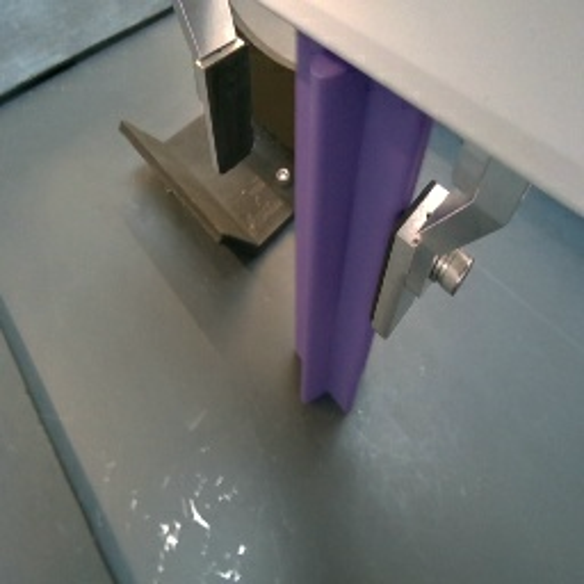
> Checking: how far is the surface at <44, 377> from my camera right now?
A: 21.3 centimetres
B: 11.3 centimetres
A
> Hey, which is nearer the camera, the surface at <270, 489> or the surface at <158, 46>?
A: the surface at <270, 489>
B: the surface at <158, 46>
A
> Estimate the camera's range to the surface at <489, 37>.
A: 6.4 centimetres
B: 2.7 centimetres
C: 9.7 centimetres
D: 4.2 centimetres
A
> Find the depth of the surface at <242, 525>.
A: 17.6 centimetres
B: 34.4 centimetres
A
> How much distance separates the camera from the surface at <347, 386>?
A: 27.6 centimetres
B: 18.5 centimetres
B
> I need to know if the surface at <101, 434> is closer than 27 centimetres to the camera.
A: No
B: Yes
B
